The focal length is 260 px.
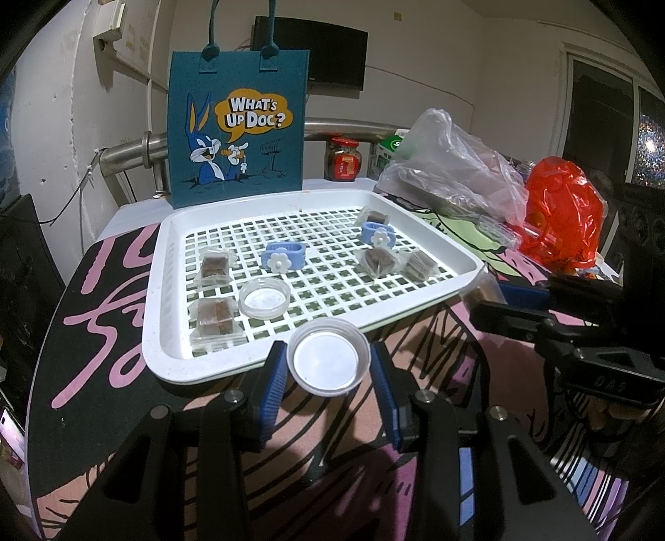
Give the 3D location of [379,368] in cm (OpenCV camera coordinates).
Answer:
(2.0, 3.5, 9.8)

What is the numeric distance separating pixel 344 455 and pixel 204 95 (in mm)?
516

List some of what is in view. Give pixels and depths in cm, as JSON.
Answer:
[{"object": "lid", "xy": [328, 358], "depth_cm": 12.7}]

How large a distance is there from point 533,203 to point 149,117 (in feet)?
4.036

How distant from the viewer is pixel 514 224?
0.371 metres

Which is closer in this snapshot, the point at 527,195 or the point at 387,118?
the point at 527,195

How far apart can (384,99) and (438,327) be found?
195.0cm

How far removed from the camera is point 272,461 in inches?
4.57

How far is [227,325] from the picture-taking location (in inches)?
6.46

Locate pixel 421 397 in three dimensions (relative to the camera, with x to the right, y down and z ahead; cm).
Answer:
(3.2, 4.0, 7.7)

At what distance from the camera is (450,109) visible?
5.826ft

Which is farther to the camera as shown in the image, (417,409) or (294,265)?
(294,265)

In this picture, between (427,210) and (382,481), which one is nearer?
(382,481)

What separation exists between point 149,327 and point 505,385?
27.2 cm

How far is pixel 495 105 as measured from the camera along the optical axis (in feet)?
5.348

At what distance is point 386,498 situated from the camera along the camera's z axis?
0.101 m

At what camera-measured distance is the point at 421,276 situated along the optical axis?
238 mm

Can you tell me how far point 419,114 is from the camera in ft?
5.605
